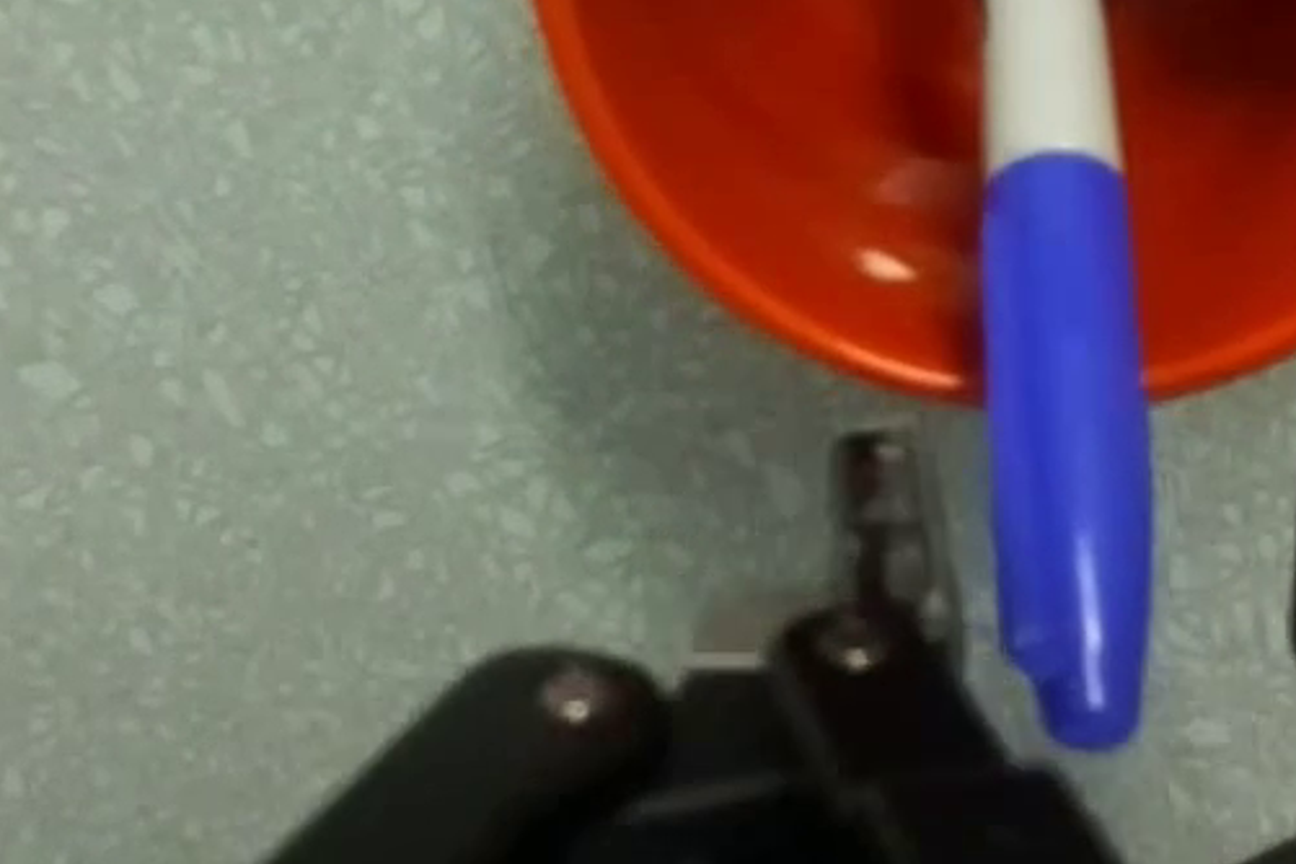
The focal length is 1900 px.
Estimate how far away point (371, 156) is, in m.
0.262
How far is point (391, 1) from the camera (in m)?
0.255
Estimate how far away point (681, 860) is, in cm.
11.8
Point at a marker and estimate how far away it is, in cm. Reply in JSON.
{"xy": [1072, 492], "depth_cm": 15.2}
